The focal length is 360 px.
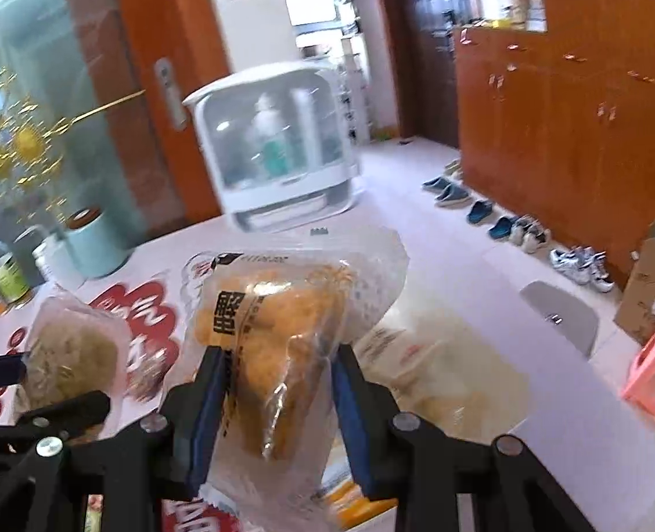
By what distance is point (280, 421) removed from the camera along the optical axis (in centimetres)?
11.3

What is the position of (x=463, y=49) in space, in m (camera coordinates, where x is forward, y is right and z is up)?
(1.651, 0.823, 1.215)

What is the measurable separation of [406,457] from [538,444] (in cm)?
31.8

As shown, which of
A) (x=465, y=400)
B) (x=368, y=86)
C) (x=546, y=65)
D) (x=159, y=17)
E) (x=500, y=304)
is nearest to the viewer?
(x=465, y=400)

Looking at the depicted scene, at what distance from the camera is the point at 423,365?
0.975ft

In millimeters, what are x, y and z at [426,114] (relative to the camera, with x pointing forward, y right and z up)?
(2975, 946, 1376)

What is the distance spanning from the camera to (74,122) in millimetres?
566

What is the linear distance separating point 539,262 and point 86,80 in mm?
1878

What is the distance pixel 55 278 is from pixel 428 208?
6.400 ft

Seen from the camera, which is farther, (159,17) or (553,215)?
(553,215)

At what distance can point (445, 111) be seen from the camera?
8.938 ft

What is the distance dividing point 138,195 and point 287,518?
2.577 ft

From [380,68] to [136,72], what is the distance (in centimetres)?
284.5

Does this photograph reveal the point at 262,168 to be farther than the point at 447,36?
No

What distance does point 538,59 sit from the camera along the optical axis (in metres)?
1.250

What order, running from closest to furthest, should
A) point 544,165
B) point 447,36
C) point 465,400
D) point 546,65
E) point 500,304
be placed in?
point 465,400 → point 500,304 → point 546,65 → point 544,165 → point 447,36

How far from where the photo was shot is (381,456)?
72mm

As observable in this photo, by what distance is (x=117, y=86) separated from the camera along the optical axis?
573 mm

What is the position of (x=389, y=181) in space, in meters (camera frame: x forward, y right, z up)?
(2.465, 0.454, 0.597)

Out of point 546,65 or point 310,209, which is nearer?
point 310,209

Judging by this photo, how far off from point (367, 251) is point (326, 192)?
0.517 metres

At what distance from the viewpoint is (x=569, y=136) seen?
130.3 centimetres

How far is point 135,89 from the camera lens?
1.934 ft
